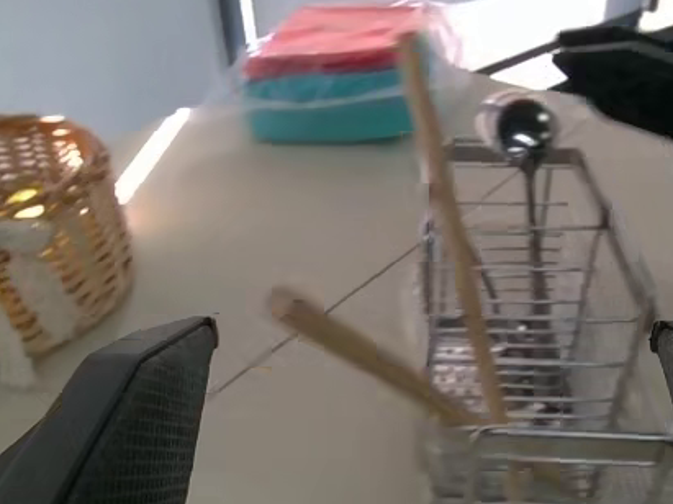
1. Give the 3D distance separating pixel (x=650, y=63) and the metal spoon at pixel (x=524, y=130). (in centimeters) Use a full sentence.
The segment joining pixel (x=650, y=63) and the metal spoon at pixel (x=524, y=130) has a length of 7.2 centimetres.
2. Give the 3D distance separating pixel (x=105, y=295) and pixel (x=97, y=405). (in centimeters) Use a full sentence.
The segment joining pixel (x=105, y=295) and pixel (x=97, y=405) has a length of 40.0 centimetres.
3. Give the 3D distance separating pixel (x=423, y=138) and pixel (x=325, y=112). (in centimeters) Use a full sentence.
The segment joining pixel (x=423, y=138) and pixel (x=325, y=112) has a length of 42.4 centimetres.
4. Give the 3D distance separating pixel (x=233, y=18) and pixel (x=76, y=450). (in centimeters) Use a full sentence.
The segment joining pixel (x=233, y=18) and pixel (x=76, y=450) has a length of 106.1 centimetres.
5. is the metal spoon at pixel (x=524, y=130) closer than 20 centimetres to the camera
No
